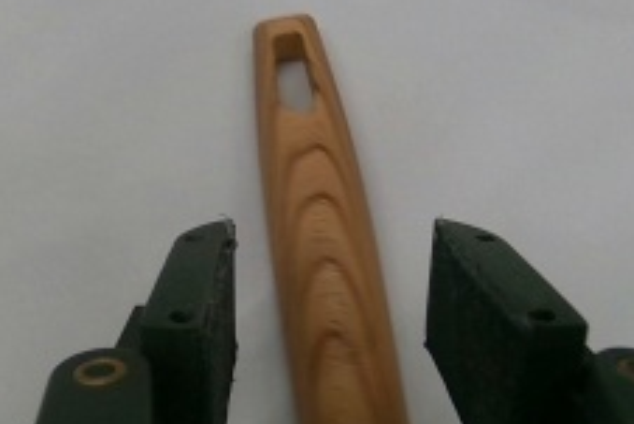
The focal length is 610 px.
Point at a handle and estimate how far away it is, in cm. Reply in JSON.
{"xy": [321, 223], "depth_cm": 13.6}
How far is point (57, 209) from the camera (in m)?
0.155
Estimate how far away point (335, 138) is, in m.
0.145
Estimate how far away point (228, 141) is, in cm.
15.7
